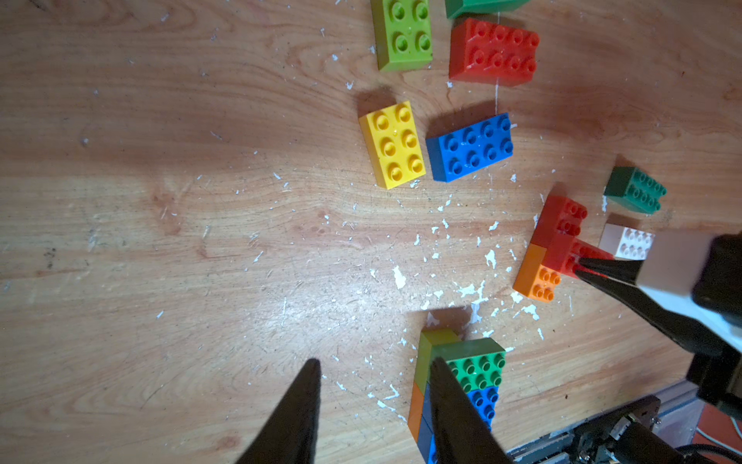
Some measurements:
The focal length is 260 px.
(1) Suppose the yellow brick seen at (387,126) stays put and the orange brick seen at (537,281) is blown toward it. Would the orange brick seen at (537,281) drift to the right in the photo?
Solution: no
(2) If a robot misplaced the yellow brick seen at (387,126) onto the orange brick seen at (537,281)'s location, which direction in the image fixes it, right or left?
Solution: left
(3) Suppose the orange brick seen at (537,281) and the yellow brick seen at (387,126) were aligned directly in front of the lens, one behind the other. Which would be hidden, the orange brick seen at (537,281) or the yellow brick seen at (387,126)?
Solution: the orange brick
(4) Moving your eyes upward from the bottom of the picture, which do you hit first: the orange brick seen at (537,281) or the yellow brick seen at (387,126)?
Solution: the orange brick
